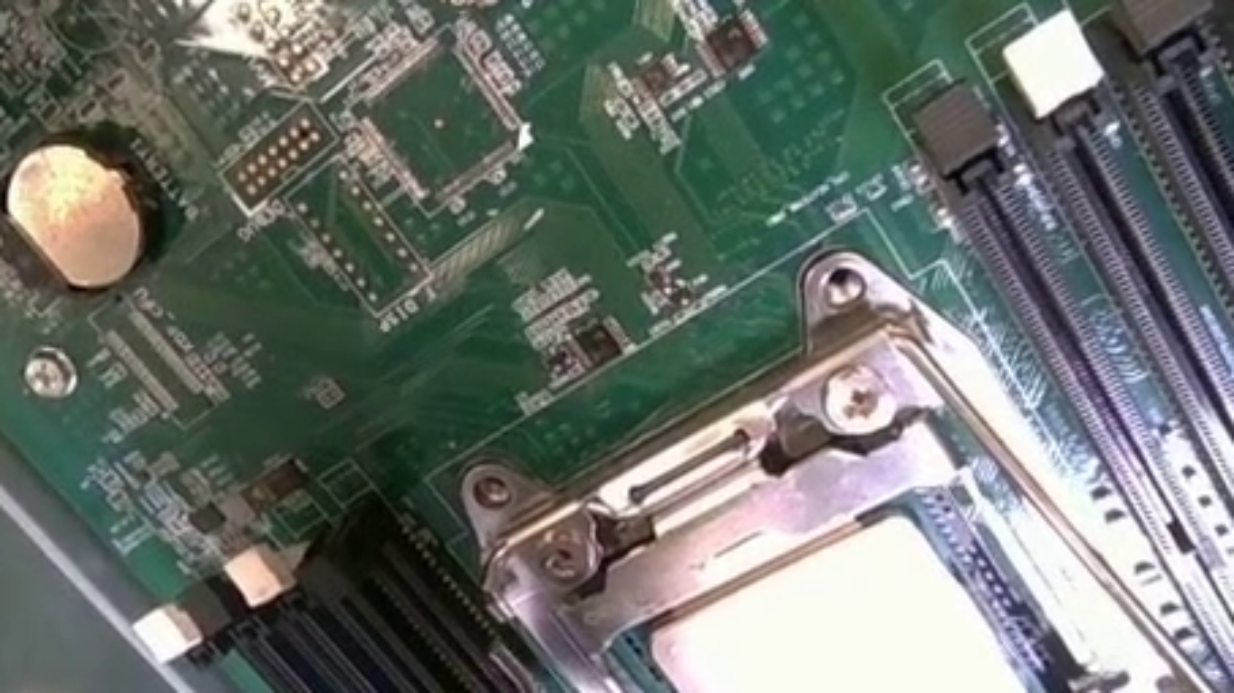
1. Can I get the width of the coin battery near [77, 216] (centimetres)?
I'd put it at 2.0 centimetres.
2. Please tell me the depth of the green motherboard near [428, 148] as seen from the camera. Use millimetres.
Close to 139 millimetres.
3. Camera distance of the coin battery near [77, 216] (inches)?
The coin battery near [77, 216] sits about 5.8 inches away.
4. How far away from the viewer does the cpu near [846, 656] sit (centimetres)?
The depth is 15.2 centimetres.
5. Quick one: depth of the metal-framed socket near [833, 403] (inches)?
Roughly 5.4 inches from the viewpoint.
